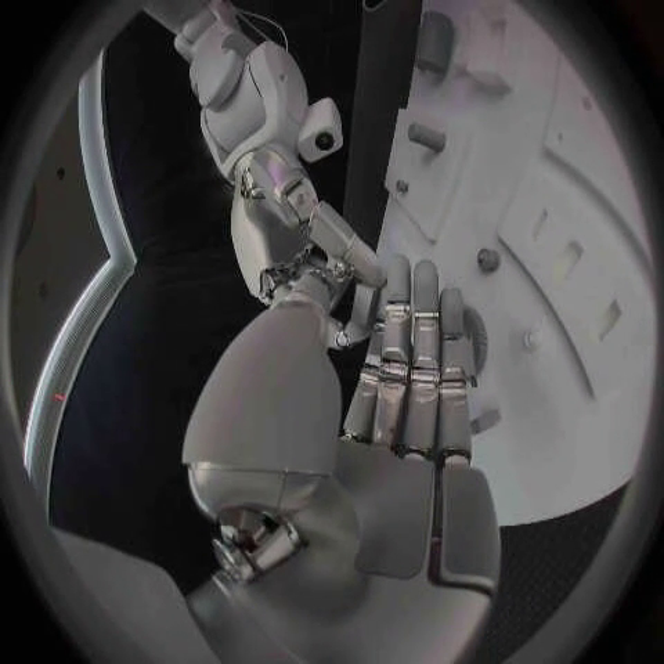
<question>The spot at (476,423) — depth? (in centimetres)</question>
<answer>11.6 cm</answer>
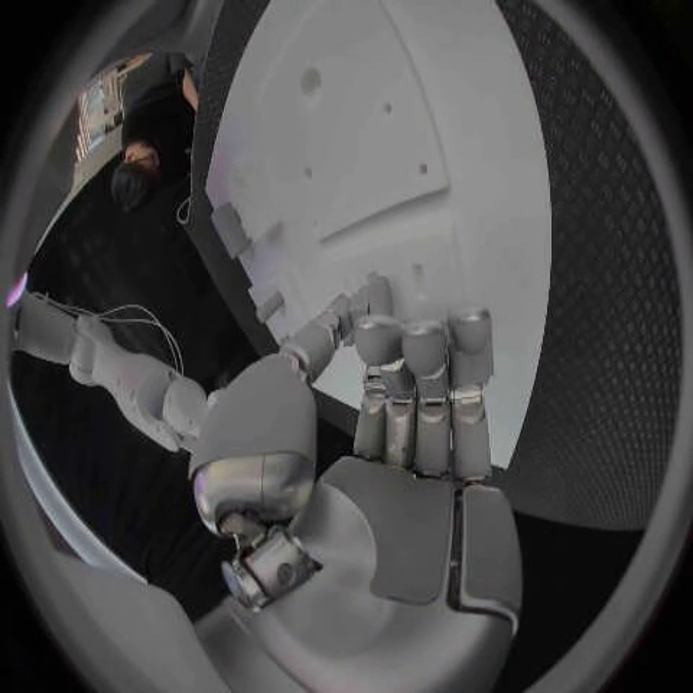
<question>The spot at (383,279) — depth? (in centimetres)</question>
<answer>12.3 cm</answer>
